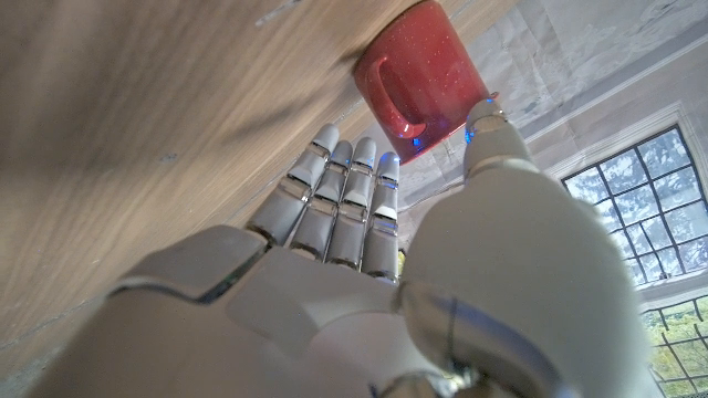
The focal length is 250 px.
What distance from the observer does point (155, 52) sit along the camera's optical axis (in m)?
0.076

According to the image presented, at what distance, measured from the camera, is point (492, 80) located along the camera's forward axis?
1.520 feet

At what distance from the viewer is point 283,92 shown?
6.00 inches

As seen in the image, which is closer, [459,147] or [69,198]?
[69,198]

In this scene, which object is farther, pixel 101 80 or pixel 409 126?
pixel 409 126

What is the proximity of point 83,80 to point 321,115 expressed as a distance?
0.186m

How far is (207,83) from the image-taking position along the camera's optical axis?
0.336 ft

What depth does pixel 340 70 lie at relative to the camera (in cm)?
17.9

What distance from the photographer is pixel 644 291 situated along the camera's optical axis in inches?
19.63

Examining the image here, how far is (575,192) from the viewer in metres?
0.467

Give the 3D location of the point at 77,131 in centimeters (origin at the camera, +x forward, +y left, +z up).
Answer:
(8.2, 9.4, 2.4)

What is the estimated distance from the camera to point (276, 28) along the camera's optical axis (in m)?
0.101

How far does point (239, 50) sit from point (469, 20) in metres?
0.319

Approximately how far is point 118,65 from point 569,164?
1.979 ft

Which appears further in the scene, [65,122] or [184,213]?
[184,213]

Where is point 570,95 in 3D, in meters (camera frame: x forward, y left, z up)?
(0.432, -0.372, 0.182)

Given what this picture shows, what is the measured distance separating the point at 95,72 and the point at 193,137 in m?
0.062

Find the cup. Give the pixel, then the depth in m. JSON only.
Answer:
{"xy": [420, 77], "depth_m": 0.166}
